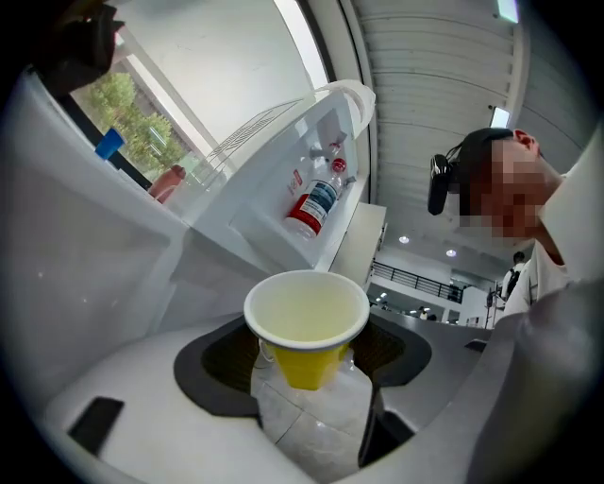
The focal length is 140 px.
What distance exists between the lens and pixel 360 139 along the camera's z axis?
174.2cm

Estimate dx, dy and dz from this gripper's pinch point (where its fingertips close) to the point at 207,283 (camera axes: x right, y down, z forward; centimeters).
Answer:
(-14.3, 0.5, 6.2)

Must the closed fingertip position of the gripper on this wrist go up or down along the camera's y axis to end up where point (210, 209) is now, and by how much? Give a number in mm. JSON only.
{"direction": "up", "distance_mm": 85}

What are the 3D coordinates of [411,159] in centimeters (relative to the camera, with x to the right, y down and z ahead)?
(174.5, -132.7, 180.9)

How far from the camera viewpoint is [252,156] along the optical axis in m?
0.14

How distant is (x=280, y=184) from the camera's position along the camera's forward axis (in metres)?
0.21

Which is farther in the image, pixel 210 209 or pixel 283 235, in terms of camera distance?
pixel 283 235

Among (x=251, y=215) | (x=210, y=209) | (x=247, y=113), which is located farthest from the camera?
(x=247, y=113)

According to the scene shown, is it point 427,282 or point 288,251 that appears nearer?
point 288,251

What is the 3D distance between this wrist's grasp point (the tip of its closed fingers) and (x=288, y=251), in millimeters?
110

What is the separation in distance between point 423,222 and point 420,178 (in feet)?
4.15

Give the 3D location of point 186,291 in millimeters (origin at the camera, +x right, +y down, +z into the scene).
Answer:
(-154, 66, 149)

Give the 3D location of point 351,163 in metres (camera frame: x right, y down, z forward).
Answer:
(0.137, -0.227, 0.376)

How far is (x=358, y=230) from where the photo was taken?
1735mm

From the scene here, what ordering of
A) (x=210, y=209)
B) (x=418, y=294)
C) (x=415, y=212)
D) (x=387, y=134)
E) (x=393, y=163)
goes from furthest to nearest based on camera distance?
(x=418, y=294) → (x=415, y=212) → (x=393, y=163) → (x=387, y=134) → (x=210, y=209)

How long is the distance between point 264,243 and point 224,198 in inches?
2.92

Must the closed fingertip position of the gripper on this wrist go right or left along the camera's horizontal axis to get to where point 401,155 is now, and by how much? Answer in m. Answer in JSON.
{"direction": "right", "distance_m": 1.575}

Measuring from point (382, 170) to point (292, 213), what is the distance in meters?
2.84

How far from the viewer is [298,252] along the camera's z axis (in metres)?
0.22

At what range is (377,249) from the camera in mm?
1671

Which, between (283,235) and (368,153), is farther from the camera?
(368,153)

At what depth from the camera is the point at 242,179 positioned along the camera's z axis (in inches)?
5.61

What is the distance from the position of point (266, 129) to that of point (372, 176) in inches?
105.52

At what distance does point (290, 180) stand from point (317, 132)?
0.422ft

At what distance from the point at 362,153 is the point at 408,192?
1294mm

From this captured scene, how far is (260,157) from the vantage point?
0.15 metres

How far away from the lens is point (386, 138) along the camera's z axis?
1.76 m
